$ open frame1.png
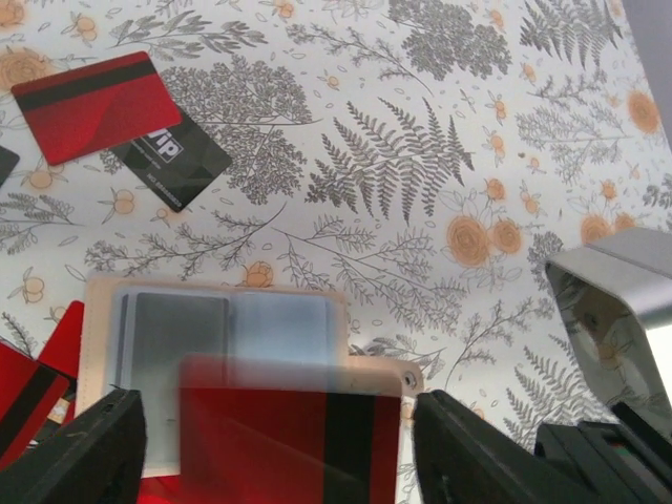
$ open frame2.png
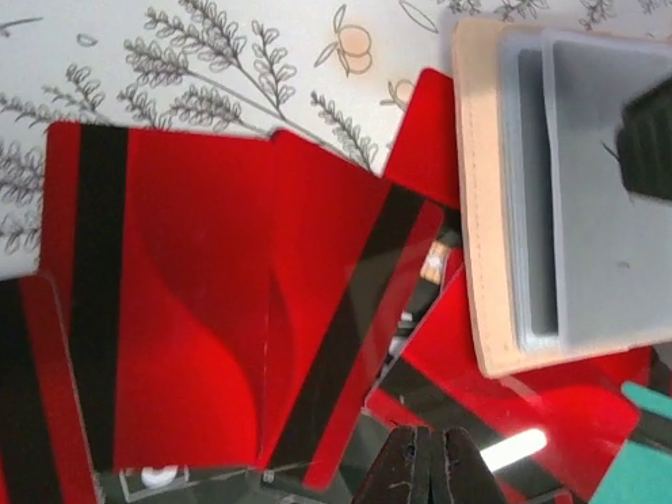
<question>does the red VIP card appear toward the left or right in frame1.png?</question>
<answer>left</answer>
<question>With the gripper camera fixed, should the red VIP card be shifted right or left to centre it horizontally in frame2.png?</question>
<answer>right</answer>
